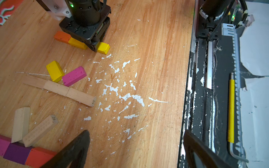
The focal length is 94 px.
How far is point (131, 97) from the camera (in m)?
0.252
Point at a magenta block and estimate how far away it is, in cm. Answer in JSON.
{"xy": [74, 75], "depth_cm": 26.6}
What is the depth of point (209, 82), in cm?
25.3
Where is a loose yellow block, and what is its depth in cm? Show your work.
Location: (54, 71)
Edges: (50, 62), (60, 80)
Span in the image = sqrt((60 - 50)^2 + (80 - 62)^2) = 21 px
Physical span: about 6.3 cm
Depth = focal length * physical span / span in the image = 94 * 6.3 / 21 = 28.2 cm
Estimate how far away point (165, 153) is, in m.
0.210
